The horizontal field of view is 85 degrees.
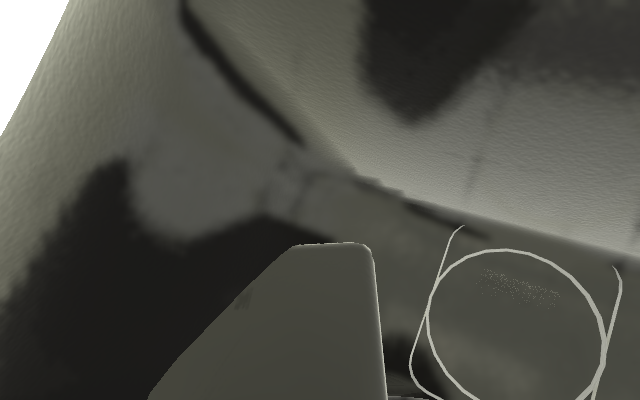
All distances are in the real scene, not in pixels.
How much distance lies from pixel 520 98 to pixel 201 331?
0.04 meters

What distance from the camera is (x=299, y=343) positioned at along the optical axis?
0.04 metres

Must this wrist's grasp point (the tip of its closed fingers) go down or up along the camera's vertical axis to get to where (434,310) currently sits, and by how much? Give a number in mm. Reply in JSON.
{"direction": "down", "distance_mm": 30}

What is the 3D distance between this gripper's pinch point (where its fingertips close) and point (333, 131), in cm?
11.3

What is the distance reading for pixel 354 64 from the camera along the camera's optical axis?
0.093 feet

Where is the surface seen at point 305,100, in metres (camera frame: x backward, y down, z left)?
(-0.039, -0.011, 0.002)

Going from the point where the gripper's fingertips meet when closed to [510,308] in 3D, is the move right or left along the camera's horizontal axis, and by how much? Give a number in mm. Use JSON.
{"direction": "right", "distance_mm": 28}

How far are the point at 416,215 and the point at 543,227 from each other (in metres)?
0.02

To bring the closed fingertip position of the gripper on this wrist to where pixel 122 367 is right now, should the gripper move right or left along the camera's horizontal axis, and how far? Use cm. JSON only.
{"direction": "left", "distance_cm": 2.4}

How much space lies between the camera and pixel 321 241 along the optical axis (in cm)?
6.1

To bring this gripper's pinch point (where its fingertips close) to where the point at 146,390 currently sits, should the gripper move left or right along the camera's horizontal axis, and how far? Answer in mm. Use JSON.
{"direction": "left", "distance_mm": 23}

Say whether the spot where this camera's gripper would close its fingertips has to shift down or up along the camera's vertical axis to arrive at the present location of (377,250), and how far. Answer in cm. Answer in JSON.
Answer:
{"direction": "down", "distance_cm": 2.1}

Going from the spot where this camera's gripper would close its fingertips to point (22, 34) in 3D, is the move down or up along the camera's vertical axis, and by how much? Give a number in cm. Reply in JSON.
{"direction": "up", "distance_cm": 5.5}

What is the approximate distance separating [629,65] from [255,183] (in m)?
0.04

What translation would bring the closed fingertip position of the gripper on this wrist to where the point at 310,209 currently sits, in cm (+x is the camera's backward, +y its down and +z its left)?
(9.9, 1.3, 0.4)

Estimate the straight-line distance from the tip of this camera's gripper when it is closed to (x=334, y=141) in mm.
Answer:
109

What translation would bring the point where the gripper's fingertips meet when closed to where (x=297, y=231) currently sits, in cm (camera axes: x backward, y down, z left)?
(10.0, 1.6, 0.6)

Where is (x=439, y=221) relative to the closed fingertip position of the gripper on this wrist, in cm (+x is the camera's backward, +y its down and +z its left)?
(9.5, 1.5, -1.9)

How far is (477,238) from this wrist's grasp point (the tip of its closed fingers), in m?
0.10

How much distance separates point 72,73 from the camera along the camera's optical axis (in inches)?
0.76
